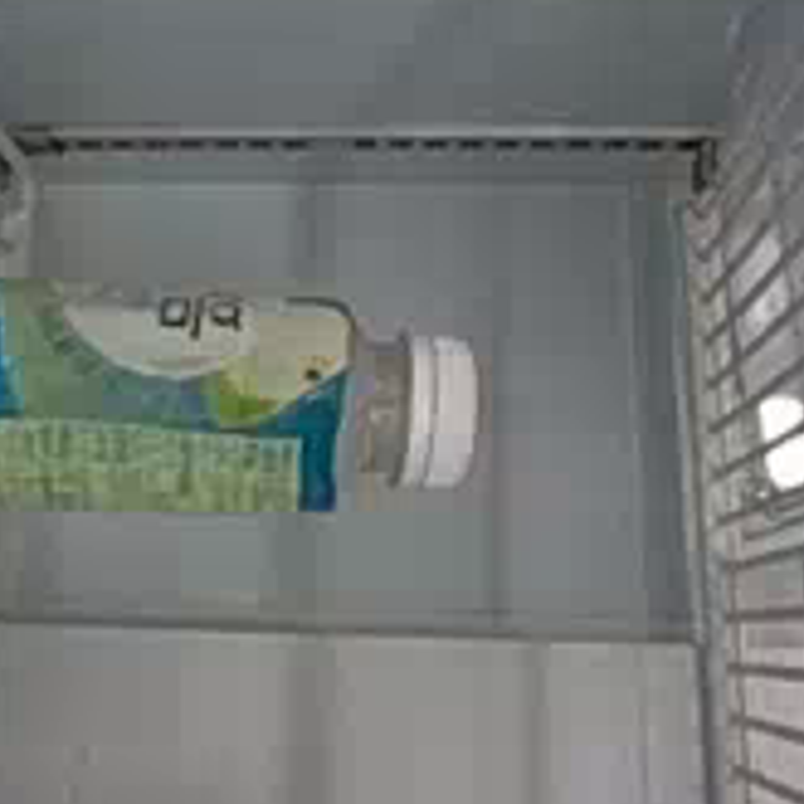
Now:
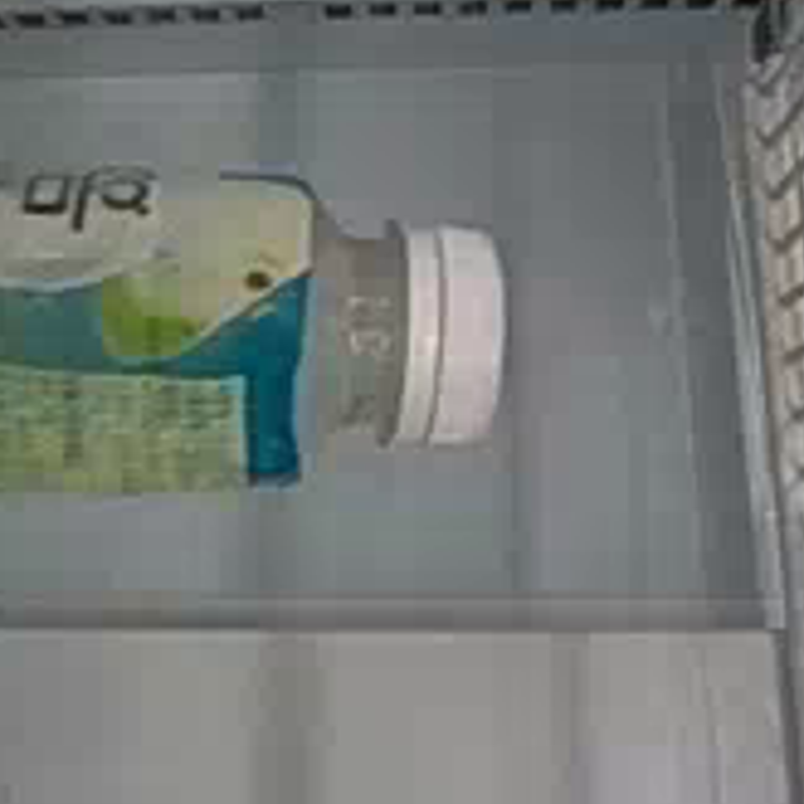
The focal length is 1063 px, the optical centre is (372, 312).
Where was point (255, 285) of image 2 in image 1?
[311, 377]
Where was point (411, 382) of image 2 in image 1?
[413, 444]
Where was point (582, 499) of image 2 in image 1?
[550, 536]
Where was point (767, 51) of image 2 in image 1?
[702, 185]
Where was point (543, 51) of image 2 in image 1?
[527, 177]
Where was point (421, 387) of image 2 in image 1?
[419, 447]
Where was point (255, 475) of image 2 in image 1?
[305, 504]
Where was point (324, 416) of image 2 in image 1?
[352, 466]
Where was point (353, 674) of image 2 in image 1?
[364, 669]
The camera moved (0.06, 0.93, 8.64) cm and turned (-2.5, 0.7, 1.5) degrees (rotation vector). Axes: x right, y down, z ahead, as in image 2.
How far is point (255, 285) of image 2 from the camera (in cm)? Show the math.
Same point in image 1: (311, 377)
Lens distortion: small
With the camera's turn undone = (311, 377) rotated by (2.5, -0.7, -1.5) degrees = (299, 332)
Parallax in y = 332 - 285 = 47 px
Pixels from centre = 332 - 312 = 20 px
Depth = (focal length × move down - pixels from centre × move ahead) / parallax = (1063 × 0.93 - 20 × 8.64) / 47 = (988.59 - 172.8) / 47 = 815.79 / 47 = 17.4 cm
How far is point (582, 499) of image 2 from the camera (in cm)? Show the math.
Same point in image 1: (550, 536)
Lens distortion: small
With the camera's turn undone = (550, 536) rotated by (2.5, -0.7, -1.5) degrees = (540, 483)
Parallax in x = 540 - 582 = -42 px
Pixels from centre = 540 - 372 = 168 px
Depth = (focal length × move right - pixels from centre × move ahead) / parallax = (1063 × 0.06 - 168 × 8.64) / (-42) = (63.78 - 1451.52) / (-42) = -1387.74 / (-42) = 33.0 cm
